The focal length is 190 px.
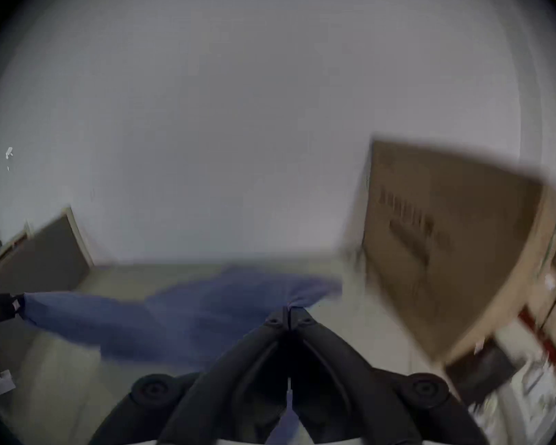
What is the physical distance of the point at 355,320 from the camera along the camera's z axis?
464 mm

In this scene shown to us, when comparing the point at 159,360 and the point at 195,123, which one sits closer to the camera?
the point at 159,360

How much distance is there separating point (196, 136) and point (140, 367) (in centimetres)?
74.3

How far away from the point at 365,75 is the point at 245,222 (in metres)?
0.730

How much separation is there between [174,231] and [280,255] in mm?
468

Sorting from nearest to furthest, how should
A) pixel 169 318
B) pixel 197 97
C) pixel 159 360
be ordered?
pixel 159 360, pixel 169 318, pixel 197 97

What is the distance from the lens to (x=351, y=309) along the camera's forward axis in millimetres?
502

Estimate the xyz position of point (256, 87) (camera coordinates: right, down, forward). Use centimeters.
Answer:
(-7.5, -45.4, 55.5)

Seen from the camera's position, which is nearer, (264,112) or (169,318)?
(169,318)

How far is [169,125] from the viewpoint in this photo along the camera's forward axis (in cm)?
58.9

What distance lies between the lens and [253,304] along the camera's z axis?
55.8 centimetres

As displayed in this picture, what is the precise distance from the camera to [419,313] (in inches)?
15.36

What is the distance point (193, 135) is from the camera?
0.613 meters

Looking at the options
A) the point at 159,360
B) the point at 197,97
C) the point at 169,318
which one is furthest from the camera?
the point at 197,97

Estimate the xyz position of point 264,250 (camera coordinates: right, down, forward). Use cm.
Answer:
(-5.8, 11.7, 81.5)

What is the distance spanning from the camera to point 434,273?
13.85 inches

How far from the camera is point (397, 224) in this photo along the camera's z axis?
52.6 cm

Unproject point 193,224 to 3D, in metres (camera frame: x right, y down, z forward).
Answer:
(-0.352, 0.007, 0.760)

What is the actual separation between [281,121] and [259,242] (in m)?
0.474

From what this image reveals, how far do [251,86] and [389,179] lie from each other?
1.808 feet

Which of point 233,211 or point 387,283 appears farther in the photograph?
point 233,211

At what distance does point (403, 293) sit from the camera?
1.554 ft

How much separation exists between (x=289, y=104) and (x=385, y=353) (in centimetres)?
78.3
